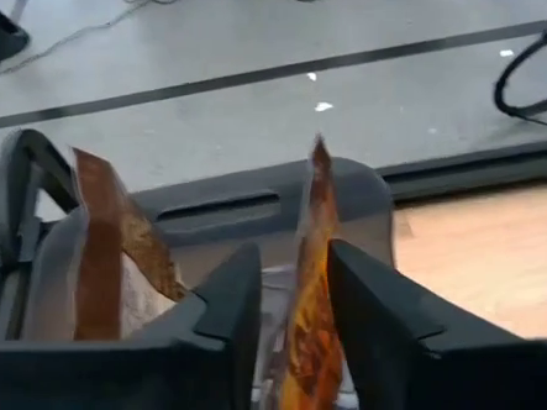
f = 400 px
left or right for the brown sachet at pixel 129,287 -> Left
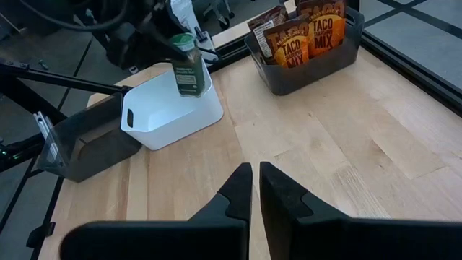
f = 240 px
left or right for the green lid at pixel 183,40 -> Left
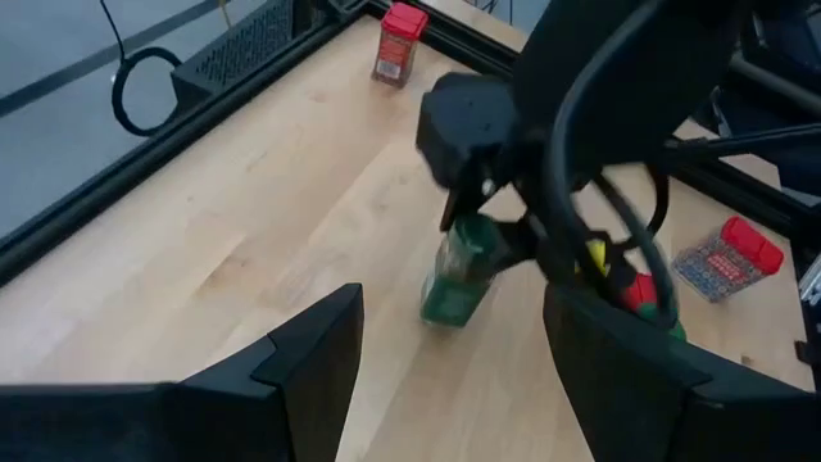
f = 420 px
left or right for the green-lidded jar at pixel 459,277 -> Right
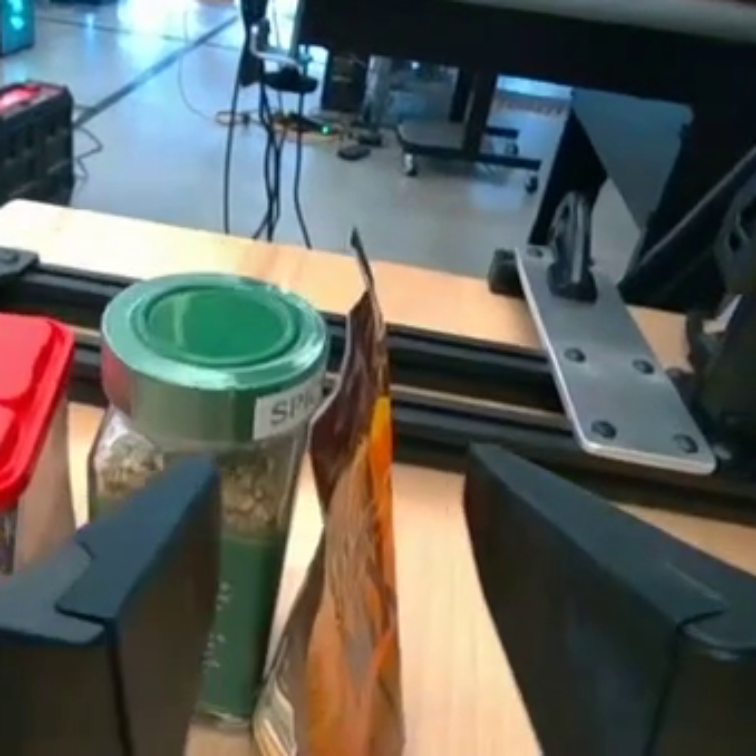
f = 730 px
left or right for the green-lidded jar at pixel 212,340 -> Left
